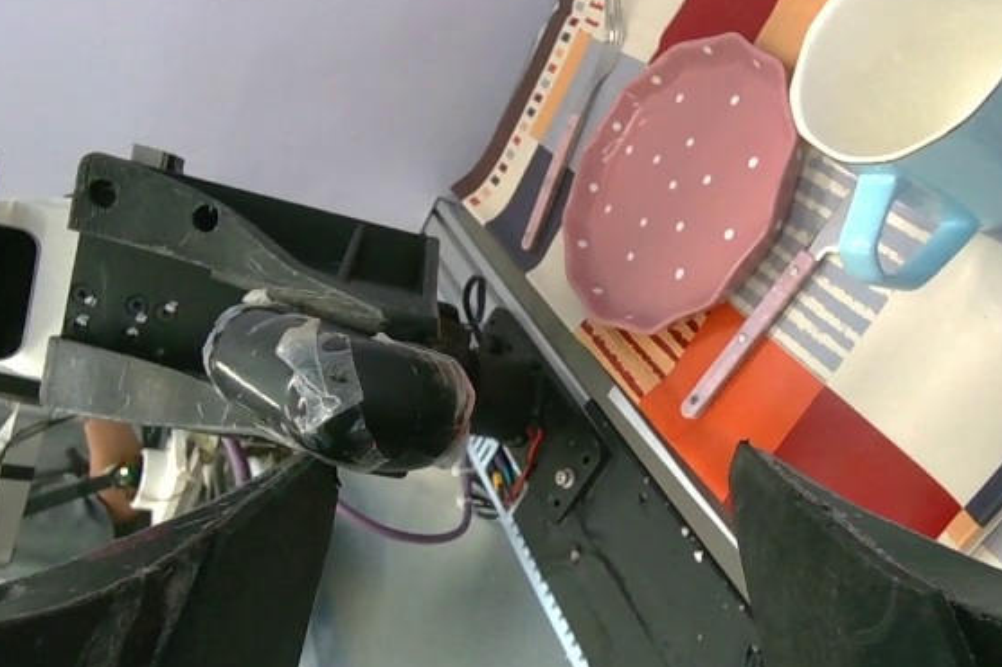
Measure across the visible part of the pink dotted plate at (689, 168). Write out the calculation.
Real size ≈ 18.9 cm
Opposite edges: (601, 320), (767, 55)
Size in pixels = √((767 − 601)² + (320 − 55)²) = 313 px
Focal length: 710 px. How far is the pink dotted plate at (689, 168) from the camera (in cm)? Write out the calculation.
Distance = focal length × real size ÷ size in pixels = 710 × 18.9 ÷ 313 = 42.9 cm
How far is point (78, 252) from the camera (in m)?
0.199
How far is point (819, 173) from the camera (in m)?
0.384
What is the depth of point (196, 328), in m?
0.209
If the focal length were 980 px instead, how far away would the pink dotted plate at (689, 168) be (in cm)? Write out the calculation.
Distance = focal length × real size ÷ size in pixels = 980 × 18.9 ÷ 313 = 59.2 cm
